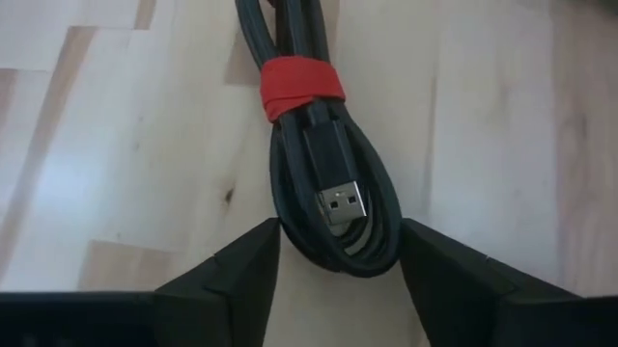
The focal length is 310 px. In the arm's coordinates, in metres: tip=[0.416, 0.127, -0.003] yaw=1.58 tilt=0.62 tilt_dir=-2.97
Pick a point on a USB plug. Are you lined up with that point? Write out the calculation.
USB plug: pixel (340, 204)
Spot straight below the gripper: (340, 229)
Gap right in the image ≈ 0.001 m
Gap up in the image ≈ 0.007 m
Image right, in the arm's axes = (cos(yaw), sin(yaw)) = (cos(1.58), sin(1.58)) = (-0.009, 1.000)
Image up, in the arm's axes = (-sin(yaw), cos(yaw)) = (-1.000, -0.009)
Move = gap right × image right + gap up × image up = 0.001 × (-0.009, 1.000) + 0.007 × (-1.000, -0.009) = (-0.007, 0.001) m
Target = tip + move = (0.416, 0.127) + (-0.007, 0.001) = (0.409, 0.128) m
Distance to move = √((-0.007)² + 0.001²) = 0.007 m
Lined up (within 0.02 m)? 0.007 < 0.02, so yes
